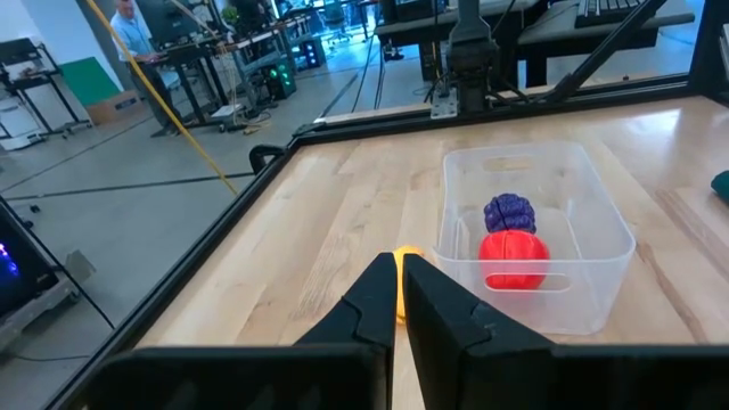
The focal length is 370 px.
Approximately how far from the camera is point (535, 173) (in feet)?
1.377

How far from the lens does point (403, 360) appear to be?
298 mm

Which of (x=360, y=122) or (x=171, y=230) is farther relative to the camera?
(x=171, y=230)

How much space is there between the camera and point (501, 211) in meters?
0.365

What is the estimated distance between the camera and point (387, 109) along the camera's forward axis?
2.790 feet

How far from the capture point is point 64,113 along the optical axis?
546.2 centimetres

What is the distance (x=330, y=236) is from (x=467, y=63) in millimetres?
404

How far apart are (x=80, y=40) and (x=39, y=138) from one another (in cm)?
155.6

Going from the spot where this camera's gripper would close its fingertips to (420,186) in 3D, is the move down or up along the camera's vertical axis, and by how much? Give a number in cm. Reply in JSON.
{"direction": "up", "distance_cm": 5.2}

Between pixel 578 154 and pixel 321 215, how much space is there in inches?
12.77

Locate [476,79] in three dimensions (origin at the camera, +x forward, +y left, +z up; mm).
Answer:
(672, -199, 237)

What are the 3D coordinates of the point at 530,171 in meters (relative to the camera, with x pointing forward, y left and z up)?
(0.419, -0.185, 0.042)

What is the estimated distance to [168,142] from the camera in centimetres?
438.9

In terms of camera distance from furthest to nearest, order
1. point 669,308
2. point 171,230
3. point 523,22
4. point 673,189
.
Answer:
point 171,230 > point 523,22 > point 673,189 > point 669,308

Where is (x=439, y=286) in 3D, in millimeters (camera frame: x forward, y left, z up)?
(83, -16, -17)

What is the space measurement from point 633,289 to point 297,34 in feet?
18.974

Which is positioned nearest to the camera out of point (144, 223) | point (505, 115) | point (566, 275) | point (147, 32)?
point (566, 275)

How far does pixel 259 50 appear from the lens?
498.2 cm

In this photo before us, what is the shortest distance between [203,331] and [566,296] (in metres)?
0.337

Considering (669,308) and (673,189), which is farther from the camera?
(673,189)

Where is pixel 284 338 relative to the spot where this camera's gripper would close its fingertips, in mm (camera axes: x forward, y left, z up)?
(235, 88, -103)

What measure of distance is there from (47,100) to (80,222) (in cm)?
372.6

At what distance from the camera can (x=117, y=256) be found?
233.7 cm

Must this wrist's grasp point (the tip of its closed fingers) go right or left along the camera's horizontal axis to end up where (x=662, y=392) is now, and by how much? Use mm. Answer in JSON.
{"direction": "right", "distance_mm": 19}

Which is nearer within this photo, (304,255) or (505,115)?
(304,255)

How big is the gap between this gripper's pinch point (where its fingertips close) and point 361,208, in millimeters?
409

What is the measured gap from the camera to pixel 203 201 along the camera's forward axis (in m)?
2.788
